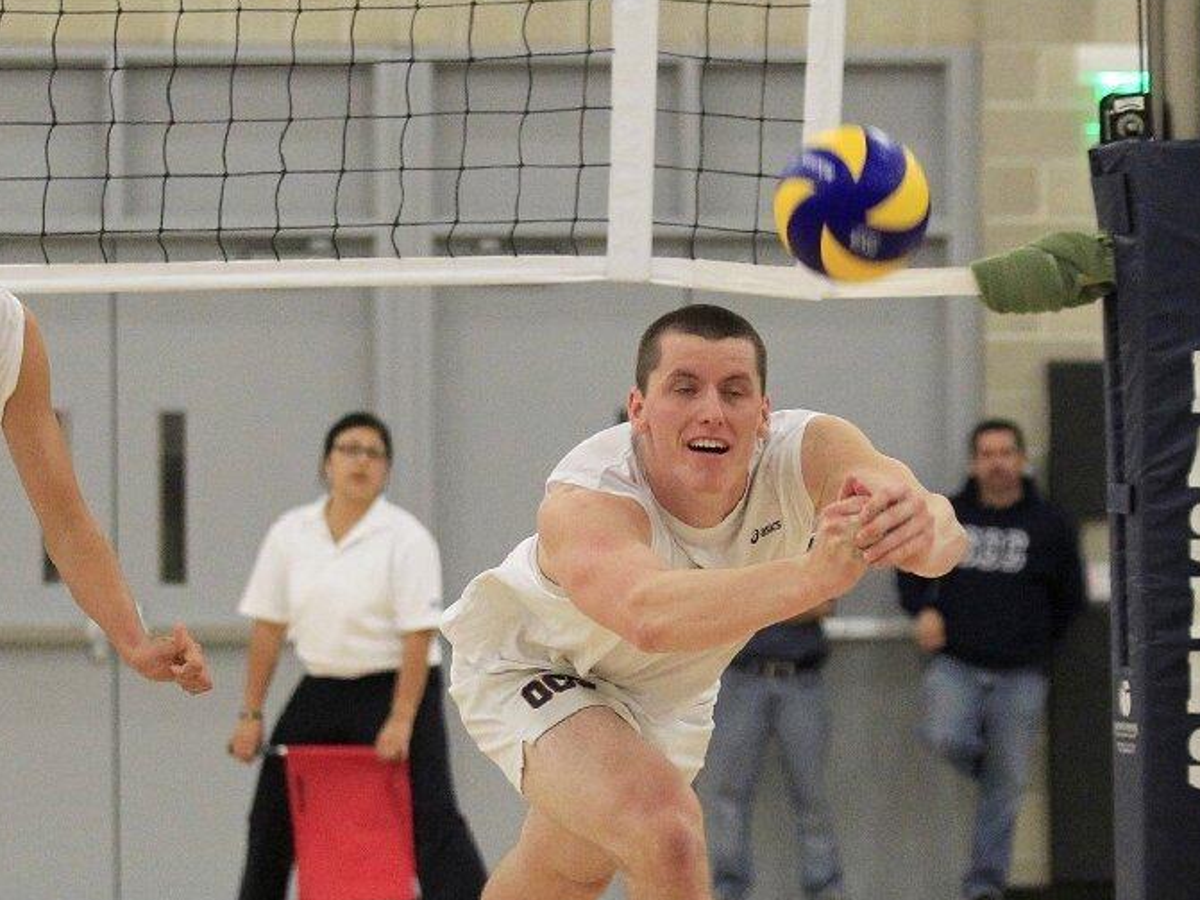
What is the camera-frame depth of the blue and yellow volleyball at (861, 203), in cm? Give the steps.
Opposite edges: (772, 203), (931, 203)
Actual span across the line of sight: about 26.7 cm
Span in the image = 931 - 772 = 159 px
Focal length: about 5290 px
Distance from the camera = focal length * actual span / span in the image = 5290 * 26.7 / 159 = 888.3 cm
